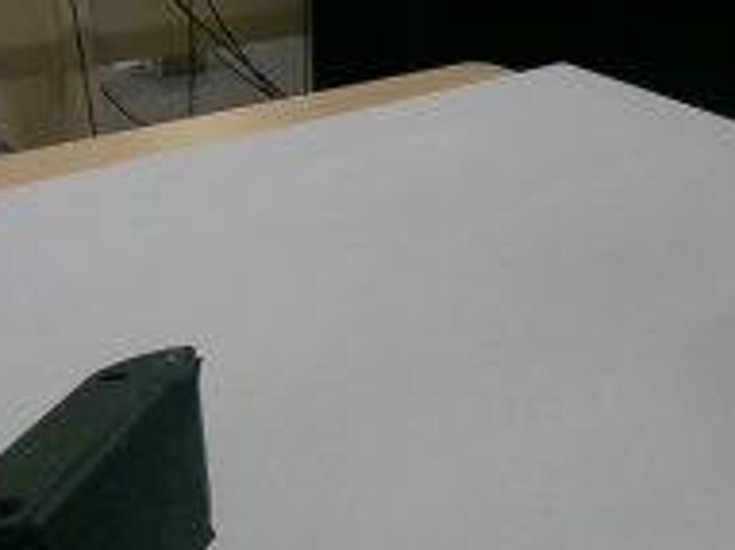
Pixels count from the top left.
### how far away is the spot at [683, 428] from the camera in this shot
Give it in cm. Leave out the unit.
30.7

### Which is farther out, the spot at [409, 382] or the spot at [479, 217]?
spot at [479, 217]

### How much extra distance from the camera does the spot at [321, 48] have compared with the spot at [394, 105]? Give it in cm. Leave out the unit.
99.8

### For this image, determine the depth of the spot at [98, 271]. Give it in cm. Leave out the unit.
39.9

### Has the spot at [90, 290] got more than 20 cm of space between it and the camera? Reply YES or NO.
YES

### Kindly provide the distance between the spot at [479, 217] and the spot at [90, 290]. Give it in cm. Leave out the unit.
20.3

### Using depth, how far is the spot at [683, 428] from the spot at [321, 48]? Give it in cm. Leave out the unit.
140.0

